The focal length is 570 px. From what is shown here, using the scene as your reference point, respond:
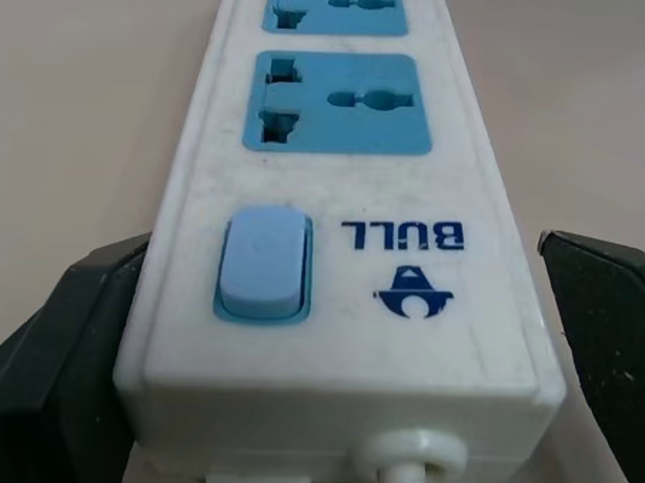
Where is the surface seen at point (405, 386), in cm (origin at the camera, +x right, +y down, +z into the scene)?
(1.0, 1.7, 6.8)

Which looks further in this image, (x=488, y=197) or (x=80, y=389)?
(x=488, y=197)

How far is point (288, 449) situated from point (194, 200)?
39mm

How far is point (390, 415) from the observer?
0.07 metres

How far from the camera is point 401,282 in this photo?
0.08 metres

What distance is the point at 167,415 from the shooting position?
71 mm

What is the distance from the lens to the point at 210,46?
0.387 feet

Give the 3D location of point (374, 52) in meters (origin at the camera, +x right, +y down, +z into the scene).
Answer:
(0.011, -0.039, 0.115)

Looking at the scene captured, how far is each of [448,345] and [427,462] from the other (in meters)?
0.02

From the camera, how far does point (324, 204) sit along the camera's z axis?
0.09 meters

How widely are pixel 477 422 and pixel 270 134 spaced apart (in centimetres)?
6.0

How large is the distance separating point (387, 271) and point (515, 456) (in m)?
0.03

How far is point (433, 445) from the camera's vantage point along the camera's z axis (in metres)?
0.07

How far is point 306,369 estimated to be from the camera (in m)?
0.07

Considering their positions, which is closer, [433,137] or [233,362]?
[233,362]

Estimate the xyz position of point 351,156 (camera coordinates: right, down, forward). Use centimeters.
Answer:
(0.5, -1.4, 9.4)

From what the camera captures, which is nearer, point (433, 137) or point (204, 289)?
point (204, 289)

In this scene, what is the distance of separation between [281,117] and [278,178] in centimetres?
1.8

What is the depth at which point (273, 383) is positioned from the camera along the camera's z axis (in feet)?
0.22

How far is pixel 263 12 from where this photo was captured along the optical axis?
0.12m

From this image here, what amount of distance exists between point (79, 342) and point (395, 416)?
1.53 inches
